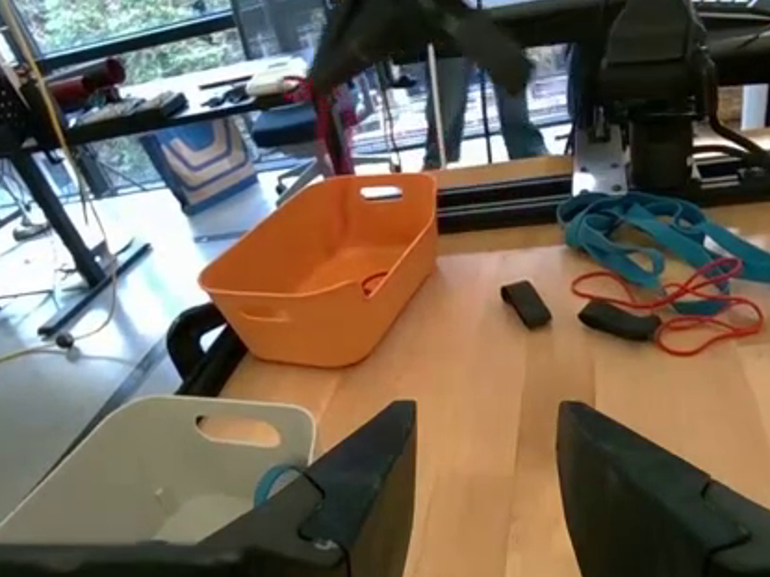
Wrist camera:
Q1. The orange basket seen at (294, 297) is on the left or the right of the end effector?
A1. left

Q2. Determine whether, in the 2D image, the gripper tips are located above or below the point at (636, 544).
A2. above

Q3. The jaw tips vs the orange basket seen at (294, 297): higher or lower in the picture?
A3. lower

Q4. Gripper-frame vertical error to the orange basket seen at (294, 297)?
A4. down: 75 millimeters

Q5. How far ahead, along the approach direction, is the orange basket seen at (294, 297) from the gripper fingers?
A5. approximately 306 millimeters

